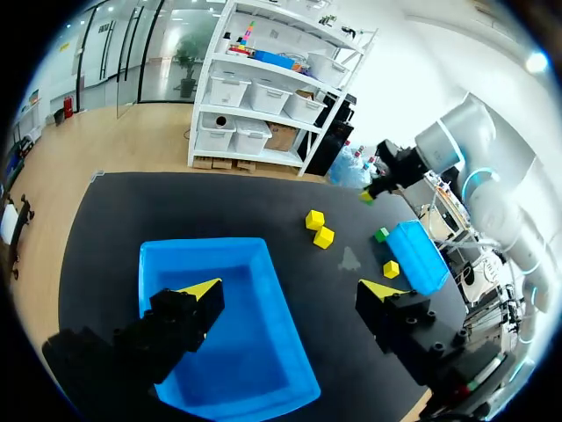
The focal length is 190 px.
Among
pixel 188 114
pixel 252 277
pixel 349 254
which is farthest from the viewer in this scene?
pixel 188 114

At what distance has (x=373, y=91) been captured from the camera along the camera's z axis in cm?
183.1

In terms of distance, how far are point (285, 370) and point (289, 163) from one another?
1.73 meters

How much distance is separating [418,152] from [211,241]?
0.41 meters

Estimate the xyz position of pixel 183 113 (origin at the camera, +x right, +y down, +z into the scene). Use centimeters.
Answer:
(-146.9, -139.1, 196.5)

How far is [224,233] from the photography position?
1.037ft

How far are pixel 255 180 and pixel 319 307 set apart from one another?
319 millimetres

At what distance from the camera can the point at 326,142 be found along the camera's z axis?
1.76m

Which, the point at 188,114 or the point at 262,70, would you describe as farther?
the point at 188,114

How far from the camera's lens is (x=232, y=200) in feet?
1.23

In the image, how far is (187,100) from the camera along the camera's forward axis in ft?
6.96

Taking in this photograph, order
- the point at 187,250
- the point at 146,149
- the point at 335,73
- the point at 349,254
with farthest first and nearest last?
the point at 146,149
the point at 335,73
the point at 349,254
the point at 187,250

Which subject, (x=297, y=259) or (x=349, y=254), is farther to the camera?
(x=349, y=254)

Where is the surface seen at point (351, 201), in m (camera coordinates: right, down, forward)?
(0.198, -0.041, 0.566)

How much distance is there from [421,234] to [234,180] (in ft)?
1.99

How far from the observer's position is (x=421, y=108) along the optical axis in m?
2.08

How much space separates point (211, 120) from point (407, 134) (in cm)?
293.8

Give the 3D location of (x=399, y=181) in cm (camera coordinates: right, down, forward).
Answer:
(24.4, -7.4, 35.3)

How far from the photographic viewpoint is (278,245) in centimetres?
34.7

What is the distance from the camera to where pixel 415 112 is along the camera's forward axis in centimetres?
214.6

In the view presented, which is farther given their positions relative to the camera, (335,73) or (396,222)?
(335,73)

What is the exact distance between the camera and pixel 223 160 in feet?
5.04

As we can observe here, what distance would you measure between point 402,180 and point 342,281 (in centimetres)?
25.5
